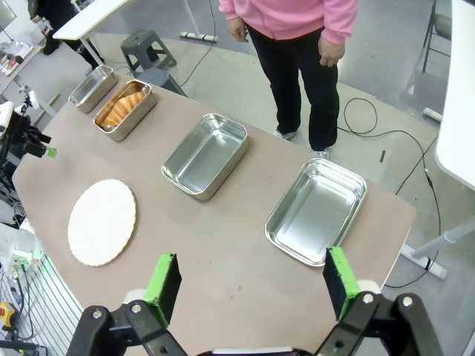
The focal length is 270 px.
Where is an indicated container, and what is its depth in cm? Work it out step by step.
Position in the image: (310, 220)
Edge pixels: (286, 191), (348, 230)
Apparent size = sqrt((348 - 286)^2 + (230 - 191)^2) = 73 px
Physical size: about 13.6 cm
Depth = focal length * physical size / apparent size = 270 * 13.6 / 73 = 50.3 cm
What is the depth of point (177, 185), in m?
0.555
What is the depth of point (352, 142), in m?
1.535
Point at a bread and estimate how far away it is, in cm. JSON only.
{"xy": [126, 104], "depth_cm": 74.3}
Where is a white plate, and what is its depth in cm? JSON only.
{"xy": [102, 215], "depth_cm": 60.9}
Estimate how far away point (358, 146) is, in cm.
151.3
